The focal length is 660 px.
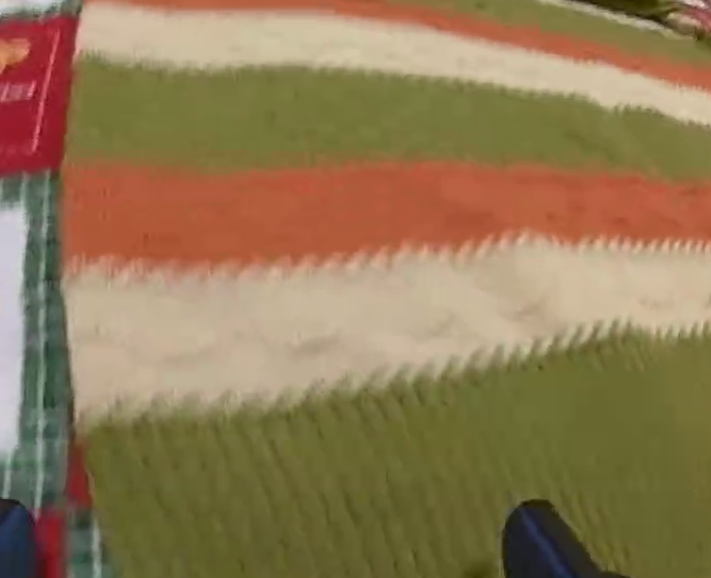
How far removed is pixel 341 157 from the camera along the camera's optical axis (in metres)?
0.190

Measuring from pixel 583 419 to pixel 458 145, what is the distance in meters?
0.098

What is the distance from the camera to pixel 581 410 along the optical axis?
154 millimetres

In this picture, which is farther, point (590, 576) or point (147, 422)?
point (147, 422)

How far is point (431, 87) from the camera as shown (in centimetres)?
22.8

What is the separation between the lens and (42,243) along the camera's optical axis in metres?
0.151

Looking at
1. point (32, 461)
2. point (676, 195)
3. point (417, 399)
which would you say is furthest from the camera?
point (676, 195)

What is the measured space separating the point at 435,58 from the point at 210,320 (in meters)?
0.155

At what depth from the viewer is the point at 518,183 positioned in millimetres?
205

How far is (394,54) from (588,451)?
0.160 m

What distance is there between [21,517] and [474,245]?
13.3 cm

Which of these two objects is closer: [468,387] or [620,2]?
[468,387]

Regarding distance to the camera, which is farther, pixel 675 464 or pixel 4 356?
pixel 675 464

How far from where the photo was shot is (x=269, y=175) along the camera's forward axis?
0.177m

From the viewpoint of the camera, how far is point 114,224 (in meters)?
0.154

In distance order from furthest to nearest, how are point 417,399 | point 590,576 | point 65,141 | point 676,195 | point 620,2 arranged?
point 620,2 > point 676,195 > point 65,141 > point 417,399 > point 590,576

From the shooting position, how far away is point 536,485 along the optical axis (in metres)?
0.138

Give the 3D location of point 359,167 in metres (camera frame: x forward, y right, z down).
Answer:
(0.189, 0.002, -0.035)

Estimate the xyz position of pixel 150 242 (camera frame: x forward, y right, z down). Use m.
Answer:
(0.153, -0.049, -0.012)

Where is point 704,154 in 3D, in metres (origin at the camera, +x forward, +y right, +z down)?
(0.267, 0.162, -0.063)

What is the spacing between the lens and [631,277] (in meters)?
0.192

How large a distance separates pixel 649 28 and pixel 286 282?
339 mm

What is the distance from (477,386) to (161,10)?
17.3cm
